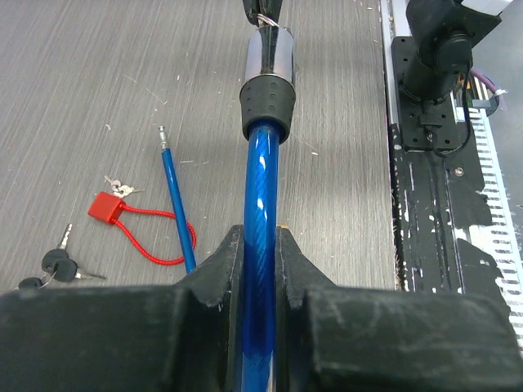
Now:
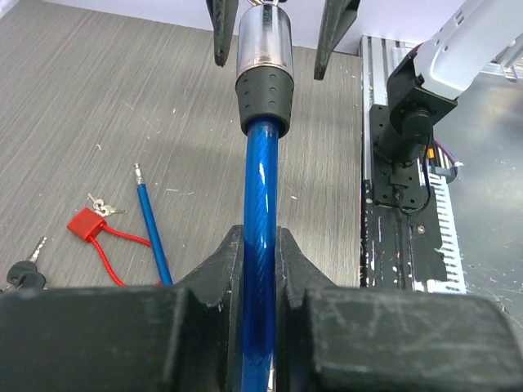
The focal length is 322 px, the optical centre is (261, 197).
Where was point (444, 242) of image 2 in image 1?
[486, 182]
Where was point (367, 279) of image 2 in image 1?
[401, 232]
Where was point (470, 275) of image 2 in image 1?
[519, 216]
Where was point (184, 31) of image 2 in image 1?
out of view
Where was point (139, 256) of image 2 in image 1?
[162, 233]
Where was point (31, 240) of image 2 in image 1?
[58, 228]
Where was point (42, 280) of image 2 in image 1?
[74, 266]
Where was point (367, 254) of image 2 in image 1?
[399, 205]
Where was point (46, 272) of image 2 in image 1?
[77, 257]
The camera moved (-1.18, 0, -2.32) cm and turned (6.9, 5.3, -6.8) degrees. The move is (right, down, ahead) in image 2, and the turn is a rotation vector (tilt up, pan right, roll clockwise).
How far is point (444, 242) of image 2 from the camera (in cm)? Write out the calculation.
In image 1: (486, 182)
Lens distortion: small
Corrected for the turn = (486, 182) rotated by (-6.9, -5.3, 6.8) degrees = (443, 244)
Parallax in y = 244 - 242 = 2 px, too small to triangulate
Depth by eye ≈ 43.5 cm
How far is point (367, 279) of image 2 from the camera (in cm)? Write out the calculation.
In image 1: (401, 232)
Lens distortion: small
Corrected for the turn = (401, 232) rotated by (-6.9, -5.3, 6.8) degrees = (362, 285)
Parallax in y = 285 - 279 = 6 px, too small to triangulate
Depth by eye ≈ 40.2 cm
